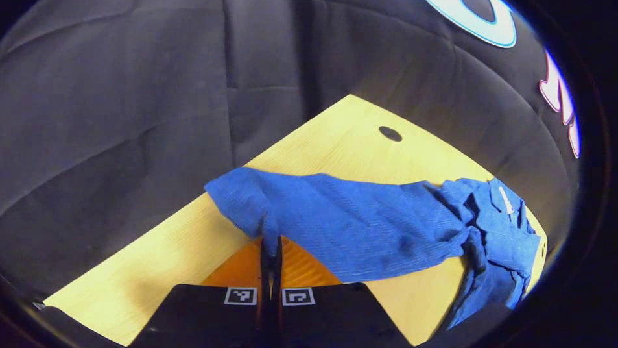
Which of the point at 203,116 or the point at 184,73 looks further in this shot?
the point at 203,116

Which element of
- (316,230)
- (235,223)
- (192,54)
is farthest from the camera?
(192,54)

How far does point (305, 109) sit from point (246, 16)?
0.390 meters

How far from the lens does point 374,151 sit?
1.105 ft

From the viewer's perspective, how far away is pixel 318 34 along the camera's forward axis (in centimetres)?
45.2

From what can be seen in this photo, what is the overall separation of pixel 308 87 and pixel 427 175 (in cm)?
46.4

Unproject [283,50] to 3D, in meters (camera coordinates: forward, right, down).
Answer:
(0.497, -0.055, -0.404)

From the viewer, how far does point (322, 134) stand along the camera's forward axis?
13.32 inches

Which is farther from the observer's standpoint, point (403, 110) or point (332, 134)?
point (403, 110)

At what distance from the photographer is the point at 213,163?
61.6 cm

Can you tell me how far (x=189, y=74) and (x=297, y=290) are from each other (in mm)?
535

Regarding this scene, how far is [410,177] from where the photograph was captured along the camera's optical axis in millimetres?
309

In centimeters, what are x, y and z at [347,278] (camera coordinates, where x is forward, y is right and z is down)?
(16.2, 3.9, 10.5)

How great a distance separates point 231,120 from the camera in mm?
595

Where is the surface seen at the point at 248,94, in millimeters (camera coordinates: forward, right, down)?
(560, -175, -272)

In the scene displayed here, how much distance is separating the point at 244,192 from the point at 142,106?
38.9 cm

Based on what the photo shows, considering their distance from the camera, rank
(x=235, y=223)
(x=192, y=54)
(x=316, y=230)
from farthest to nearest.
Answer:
(x=192, y=54) → (x=316, y=230) → (x=235, y=223)

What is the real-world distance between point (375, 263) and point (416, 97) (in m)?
0.472

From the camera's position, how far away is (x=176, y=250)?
0.457 ft

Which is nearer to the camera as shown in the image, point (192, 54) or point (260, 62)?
point (192, 54)

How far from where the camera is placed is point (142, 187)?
16.95 inches

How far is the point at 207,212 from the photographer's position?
0.587 feet

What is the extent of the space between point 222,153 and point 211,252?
21.40 inches
